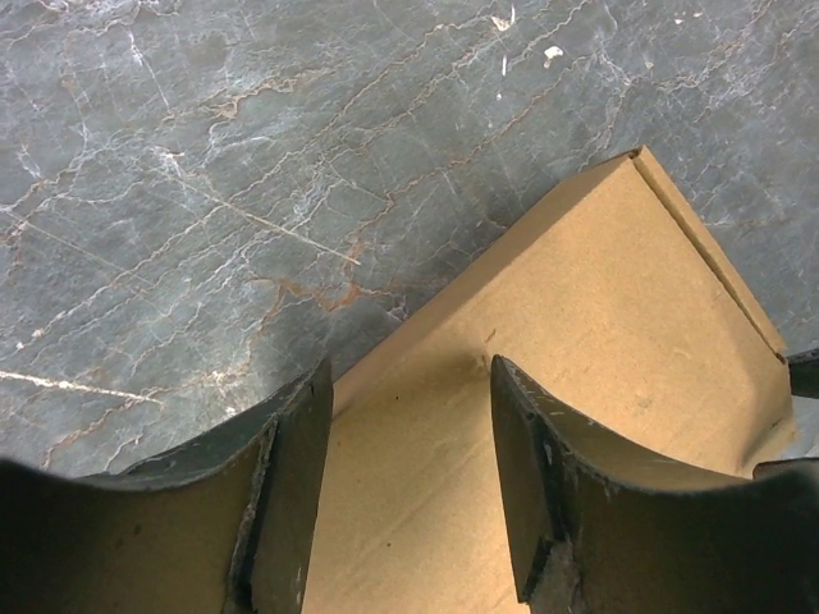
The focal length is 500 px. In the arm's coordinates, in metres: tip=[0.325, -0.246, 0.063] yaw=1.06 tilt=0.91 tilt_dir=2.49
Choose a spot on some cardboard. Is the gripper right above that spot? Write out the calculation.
Cardboard: pixel (607, 293)
Spot straight below the gripper: (409, 373)
Gap right in the image ≈ 0.063 m
Gap up in the image ≈ 0.024 m
Image right, in the arm's axes = (cos(yaw), sin(yaw)) = (cos(1.06), sin(1.06)) = (0.489, 0.872)
Image up, in the arm's axes = (-sin(yaw), cos(yaw)) = (-0.872, 0.489)
Move = gap right * image right + gap up * image up = 0.063 * (0.489, 0.872) + 0.024 * (-0.872, 0.489) = (0.010, 0.067) m
New position = tip + move = (0.325, -0.246) + (0.010, 0.067) = (0.335, -0.179) m
Length of the move = sqrt(0.010^2 + 0.067^2) = 0.068 m
Lined up (within 0.02 m)? 0.068 >= 0.02, so no
